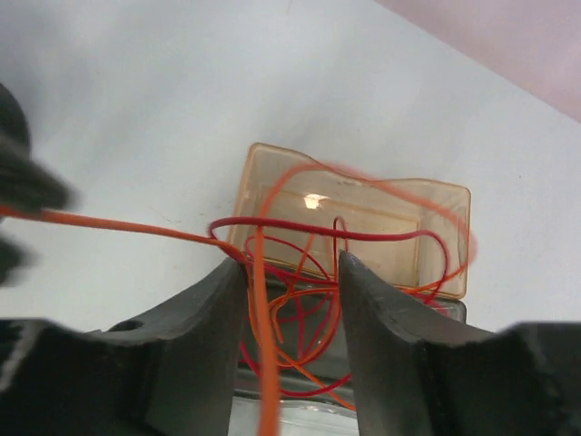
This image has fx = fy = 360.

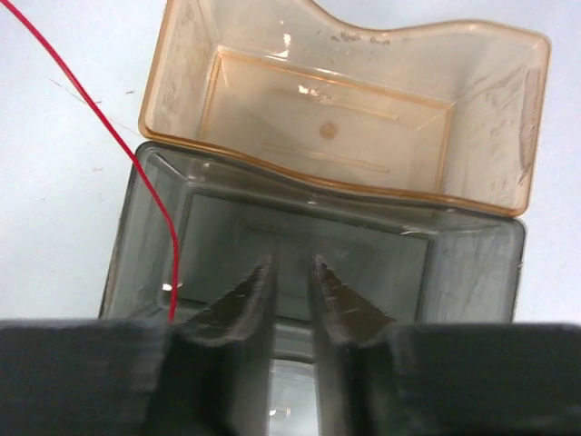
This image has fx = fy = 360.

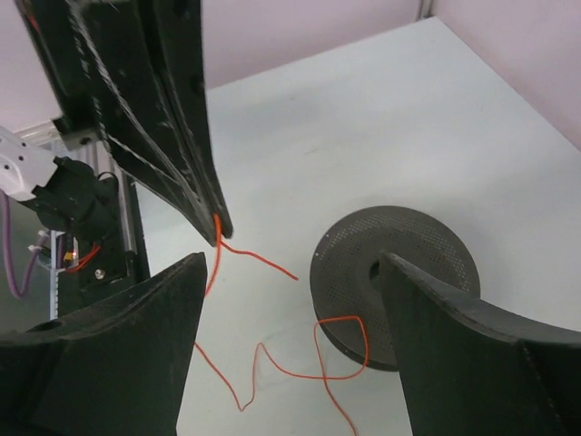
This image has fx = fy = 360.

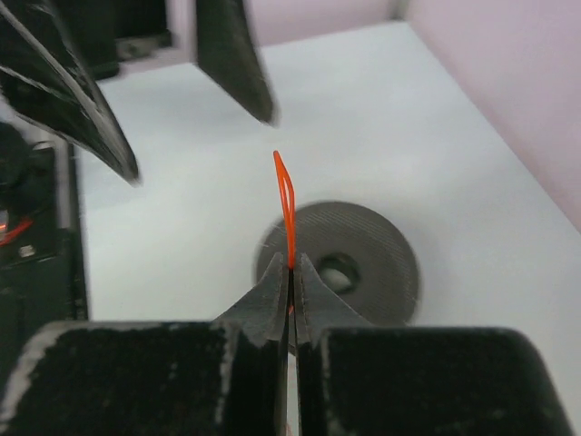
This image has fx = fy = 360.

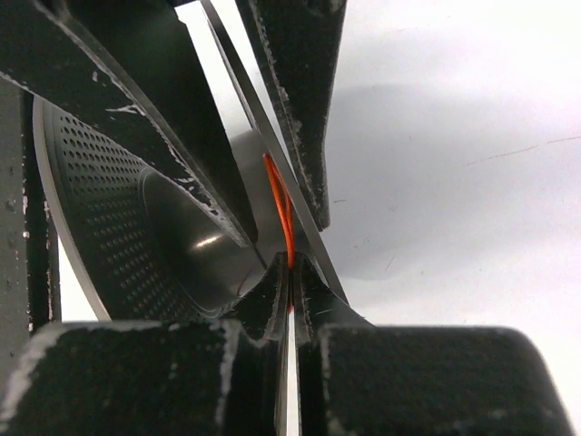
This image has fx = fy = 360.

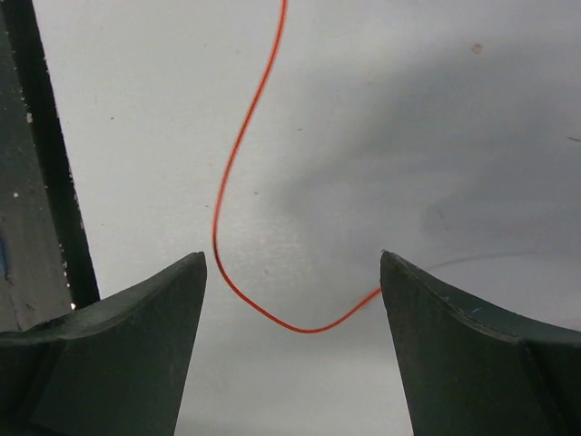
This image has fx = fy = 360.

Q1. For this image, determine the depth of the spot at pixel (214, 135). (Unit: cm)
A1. Roughly 20.3 centimeters

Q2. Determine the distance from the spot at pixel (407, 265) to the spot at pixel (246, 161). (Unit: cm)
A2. Roughly 11.1 centimeters

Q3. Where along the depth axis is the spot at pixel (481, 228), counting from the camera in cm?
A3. Roughly 16.9 centimeters

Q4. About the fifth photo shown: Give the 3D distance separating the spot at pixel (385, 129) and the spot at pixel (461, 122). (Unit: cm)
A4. Roughly 6.5 centimeters

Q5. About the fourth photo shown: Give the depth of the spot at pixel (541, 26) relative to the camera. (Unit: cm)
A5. Roughly 50.4 centimeters

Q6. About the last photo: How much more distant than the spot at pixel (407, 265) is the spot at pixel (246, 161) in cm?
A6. Roughly 7.5 centimeters

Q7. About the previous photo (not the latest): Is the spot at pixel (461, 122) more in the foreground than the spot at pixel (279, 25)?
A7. No

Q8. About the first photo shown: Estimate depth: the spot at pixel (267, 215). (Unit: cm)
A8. Roughly 30.2 centimeters

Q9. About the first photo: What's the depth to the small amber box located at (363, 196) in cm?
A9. Roughly 29.1 centimeters

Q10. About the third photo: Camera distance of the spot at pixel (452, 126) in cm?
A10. Roughly 61.5 centimeters

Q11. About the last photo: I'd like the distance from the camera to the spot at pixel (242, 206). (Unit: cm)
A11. Roughly 20.6 centimeters

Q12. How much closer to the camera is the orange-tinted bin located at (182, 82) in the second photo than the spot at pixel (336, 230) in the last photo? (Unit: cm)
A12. 2.7 centimeters

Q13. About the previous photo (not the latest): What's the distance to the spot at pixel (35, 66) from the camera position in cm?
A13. Roughly 6.4 centimeters

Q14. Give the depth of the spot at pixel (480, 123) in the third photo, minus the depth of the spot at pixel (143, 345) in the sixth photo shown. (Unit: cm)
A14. 52.2 centimeters

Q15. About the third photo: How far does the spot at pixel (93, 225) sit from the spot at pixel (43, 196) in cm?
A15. Roughly 9.9 centimeters

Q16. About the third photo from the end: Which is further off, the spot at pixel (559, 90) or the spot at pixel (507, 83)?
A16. The spot at pixel (507, 83)

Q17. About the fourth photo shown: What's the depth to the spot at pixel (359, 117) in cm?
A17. Roughly 63.6 centimeters

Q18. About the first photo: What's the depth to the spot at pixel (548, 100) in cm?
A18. Roughly 36.4 centimeters

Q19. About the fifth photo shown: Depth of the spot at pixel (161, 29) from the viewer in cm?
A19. Roughly 9.2 centimeters

